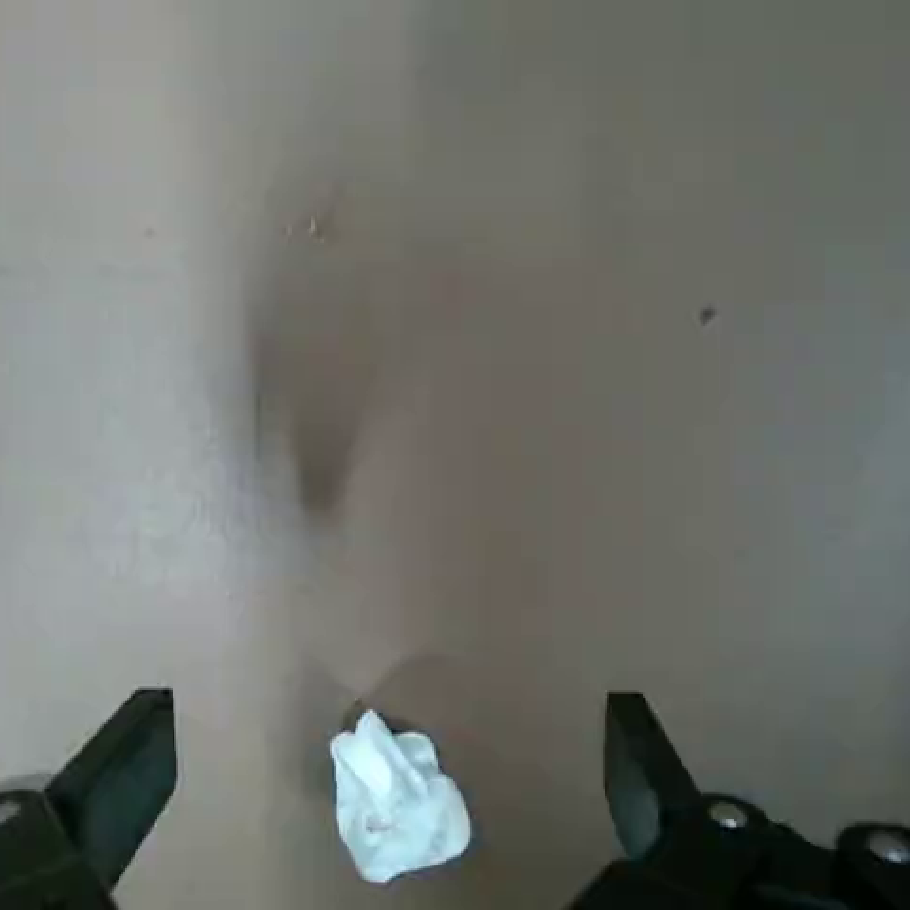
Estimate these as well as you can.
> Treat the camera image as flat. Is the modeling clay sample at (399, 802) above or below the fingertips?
below
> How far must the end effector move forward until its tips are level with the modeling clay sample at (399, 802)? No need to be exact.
0.05 m
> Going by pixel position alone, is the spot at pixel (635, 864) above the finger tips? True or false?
false
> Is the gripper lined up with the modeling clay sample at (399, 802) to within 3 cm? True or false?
false
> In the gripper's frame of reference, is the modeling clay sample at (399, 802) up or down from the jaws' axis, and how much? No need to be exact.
down 0.05 m
